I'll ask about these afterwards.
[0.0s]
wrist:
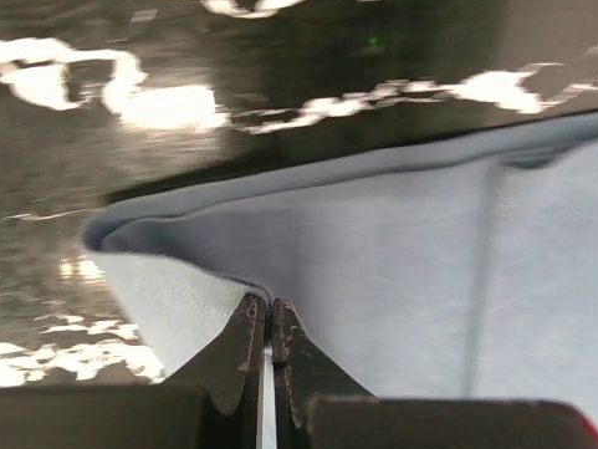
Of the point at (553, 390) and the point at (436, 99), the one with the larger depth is the point at (553, 390).
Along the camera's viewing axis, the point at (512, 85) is seventeen centimetres out.
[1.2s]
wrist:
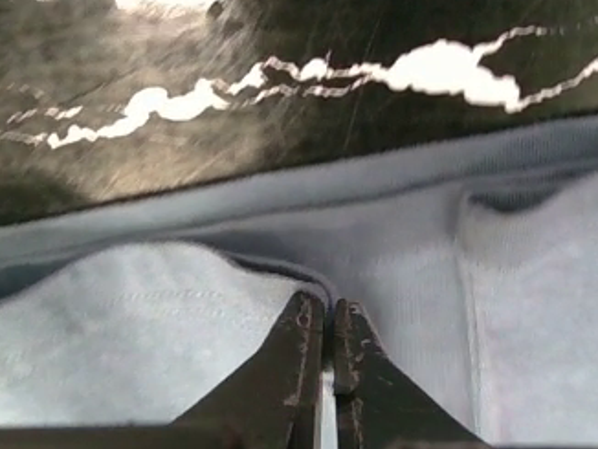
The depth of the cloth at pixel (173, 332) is seventeen centimetres.
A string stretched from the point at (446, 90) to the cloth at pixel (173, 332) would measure nine centimetres.
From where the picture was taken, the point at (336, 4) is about thirteen centimetres away.
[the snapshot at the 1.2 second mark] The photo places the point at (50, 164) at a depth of sixteen centimetres.
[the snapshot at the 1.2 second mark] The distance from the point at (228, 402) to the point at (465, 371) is eleven centimetres.
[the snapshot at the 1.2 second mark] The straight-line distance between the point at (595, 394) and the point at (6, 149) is sixteen centimetres.
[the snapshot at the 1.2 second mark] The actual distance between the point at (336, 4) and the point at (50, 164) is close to seven centimetres.
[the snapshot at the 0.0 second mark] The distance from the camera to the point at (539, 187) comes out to nineteen centimetres.
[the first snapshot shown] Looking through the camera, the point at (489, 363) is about twenty-four centimetres away.
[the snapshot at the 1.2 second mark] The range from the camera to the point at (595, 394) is nineteen centimetres.
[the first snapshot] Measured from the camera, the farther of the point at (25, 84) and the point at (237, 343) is the point at (25, 84).
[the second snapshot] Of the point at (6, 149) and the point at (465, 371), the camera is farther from the point at (465, 371).
